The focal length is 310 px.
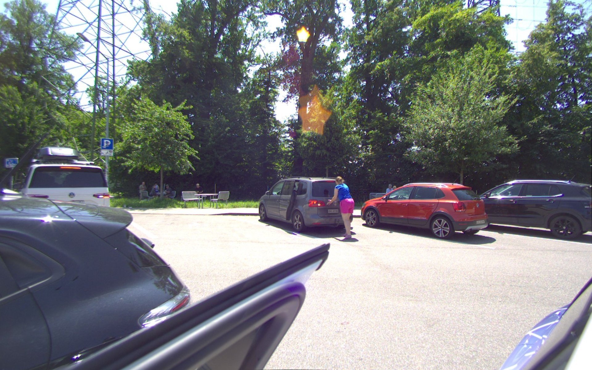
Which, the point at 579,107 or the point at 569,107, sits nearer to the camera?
the point at 579,107

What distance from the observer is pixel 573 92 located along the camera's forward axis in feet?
73.8

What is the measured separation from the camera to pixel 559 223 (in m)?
8.59

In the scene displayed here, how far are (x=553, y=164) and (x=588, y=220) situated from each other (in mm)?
15964

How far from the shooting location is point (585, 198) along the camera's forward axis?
8127 mm

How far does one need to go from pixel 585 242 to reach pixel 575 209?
0.98m

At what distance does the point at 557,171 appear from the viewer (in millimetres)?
18934

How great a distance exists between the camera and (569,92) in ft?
75.8

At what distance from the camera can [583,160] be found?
1946cm

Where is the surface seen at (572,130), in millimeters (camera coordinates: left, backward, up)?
(-18373, -20026, 3224)

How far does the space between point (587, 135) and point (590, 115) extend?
9.29ft

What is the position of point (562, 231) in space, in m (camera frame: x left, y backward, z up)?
(-7.49, -8.48, -1.33)

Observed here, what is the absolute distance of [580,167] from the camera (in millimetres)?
19685

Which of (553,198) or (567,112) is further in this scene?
(567,112)

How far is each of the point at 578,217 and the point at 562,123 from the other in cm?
1608

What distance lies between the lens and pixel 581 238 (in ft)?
27.2

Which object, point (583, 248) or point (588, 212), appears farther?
point (588, 212)

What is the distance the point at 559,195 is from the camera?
8.56m

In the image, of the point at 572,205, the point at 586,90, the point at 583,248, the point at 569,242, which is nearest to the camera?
the point at 583,248

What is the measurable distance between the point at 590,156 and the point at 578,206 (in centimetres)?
1740

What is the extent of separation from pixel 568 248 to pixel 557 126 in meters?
17.4

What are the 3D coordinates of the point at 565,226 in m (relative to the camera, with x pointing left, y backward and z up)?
(-7.56, -8.47, -1.21)

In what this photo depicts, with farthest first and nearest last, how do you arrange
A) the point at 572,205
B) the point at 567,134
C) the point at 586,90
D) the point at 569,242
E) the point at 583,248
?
the point at 586,90 > the point at 567,134 > the point at 572,205 > the point at 569,242 > the point at 583,248
